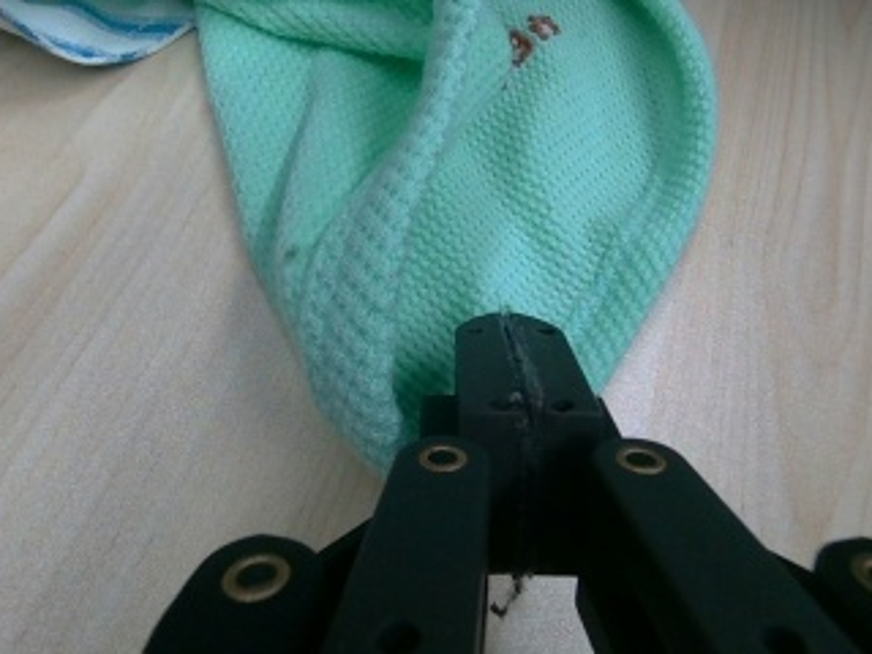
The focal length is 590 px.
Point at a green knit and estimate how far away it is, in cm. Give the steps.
Position in the image: (470, 137)
Opposite edges: (246, 234), (688, 234)
Size in the image = 688 − 246 = 442 px
Actual size ≈ 8.9 cm
Depth = focal length × actual size ÷ size in the image = 590 × 8.9 ÷ 442 = 11.9 cm
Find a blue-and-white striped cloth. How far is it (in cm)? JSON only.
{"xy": [102, 34], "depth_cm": 12.7}
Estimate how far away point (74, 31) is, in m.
0.123
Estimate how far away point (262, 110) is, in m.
0.113
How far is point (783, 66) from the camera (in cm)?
16.9
